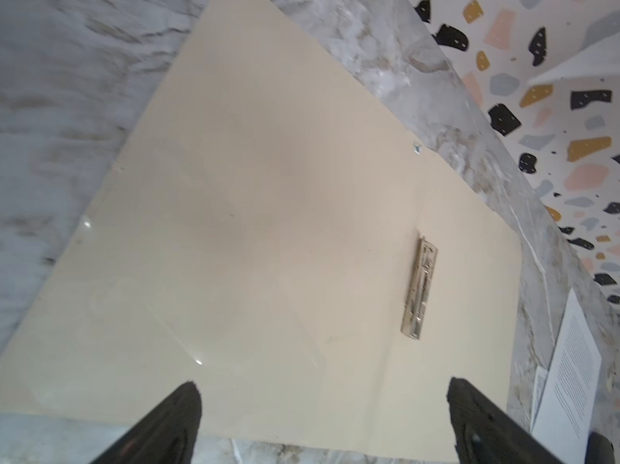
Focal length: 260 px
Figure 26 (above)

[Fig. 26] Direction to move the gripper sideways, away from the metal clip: left.
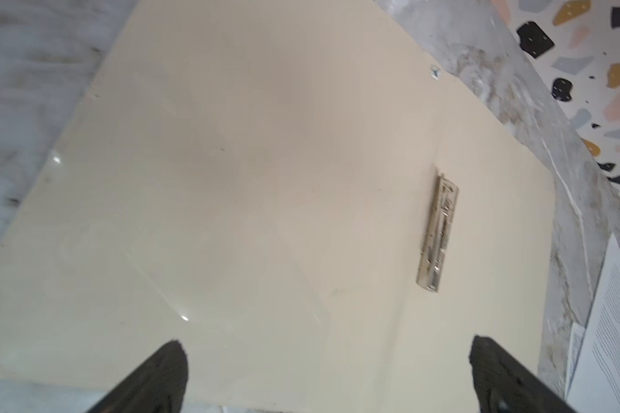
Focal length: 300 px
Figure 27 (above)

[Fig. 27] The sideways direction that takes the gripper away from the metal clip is left.
